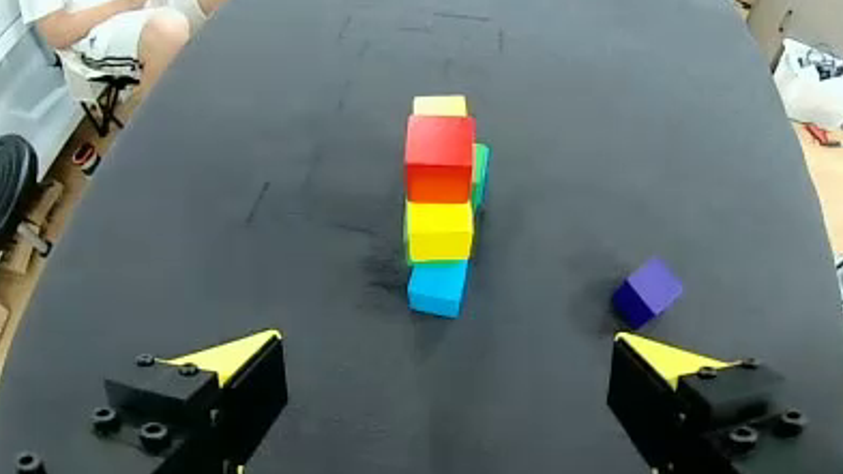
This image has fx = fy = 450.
Tell me whether the purple cube near (646, 294) is left or right of the yellow cube near (436, 228) in the image.
Right
To drag the red cube near (436, 138) across to the purple cube near (646, 294), does it go up or down in the image?
Down
Going by the image alone, is the red cube near (436, 138) on the right or the left of the purple cube near (646, 294)?
Left
is the yellow cube near (436, 228) too wide for a gripper opening of 15 mm? (yes/no)
Yes
Based on the image, is the red cube near (436, 138) more than 70 mm across? (yes/no)
No
Using the red cube near (436, 138) as the origin, is the yellow cube near (436, 228) up or down along the image's vertical axis?
Down
